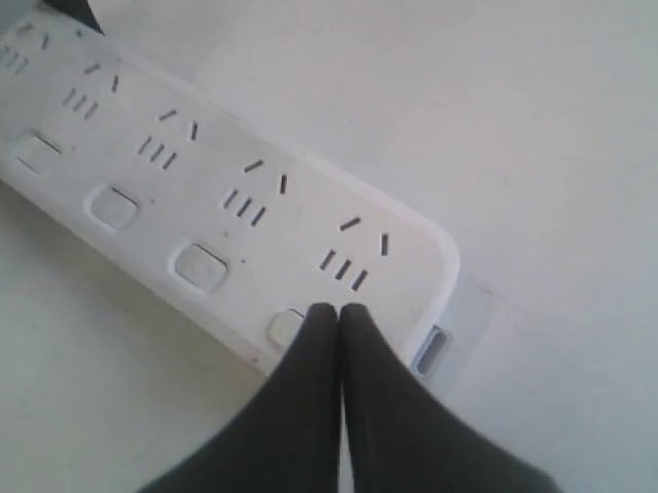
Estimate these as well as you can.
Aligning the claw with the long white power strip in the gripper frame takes 2.5 centimeters to the left and 1.4 centimeters up.
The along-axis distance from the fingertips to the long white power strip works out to 4.7 centimeters.
